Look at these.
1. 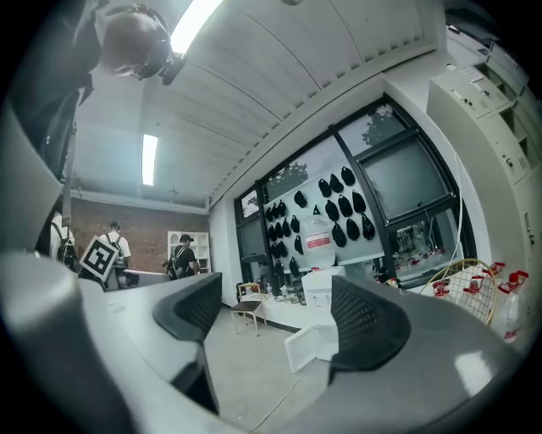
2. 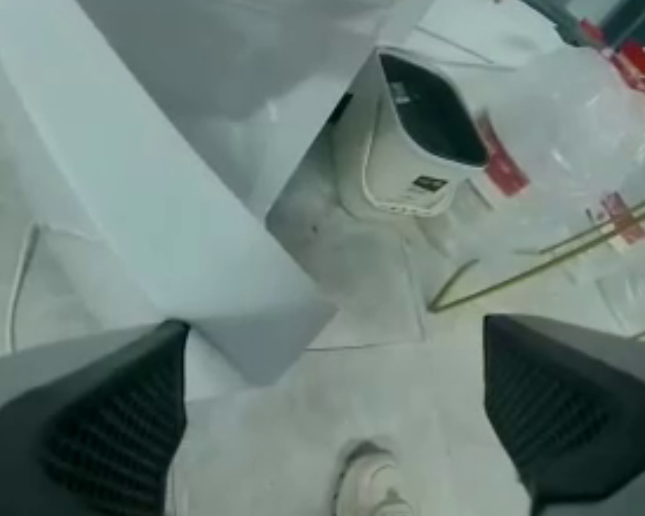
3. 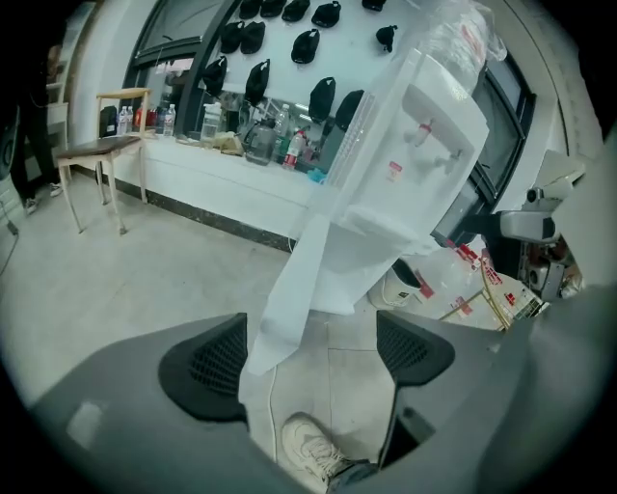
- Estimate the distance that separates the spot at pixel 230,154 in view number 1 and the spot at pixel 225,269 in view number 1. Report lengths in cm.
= 238
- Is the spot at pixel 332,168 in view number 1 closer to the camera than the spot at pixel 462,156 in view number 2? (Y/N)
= N
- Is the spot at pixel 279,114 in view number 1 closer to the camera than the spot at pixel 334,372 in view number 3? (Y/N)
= N
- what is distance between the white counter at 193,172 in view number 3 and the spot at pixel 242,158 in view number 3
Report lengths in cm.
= 26
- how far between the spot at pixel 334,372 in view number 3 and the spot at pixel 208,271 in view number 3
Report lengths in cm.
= 62
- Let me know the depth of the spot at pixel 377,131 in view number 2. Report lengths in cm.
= 53
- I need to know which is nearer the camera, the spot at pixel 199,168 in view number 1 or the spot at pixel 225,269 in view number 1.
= spot at pixel 199,168 in view number 1
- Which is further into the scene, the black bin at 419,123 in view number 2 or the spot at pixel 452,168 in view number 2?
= black bin at 419,123 in view number 2
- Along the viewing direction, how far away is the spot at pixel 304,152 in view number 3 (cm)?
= 76
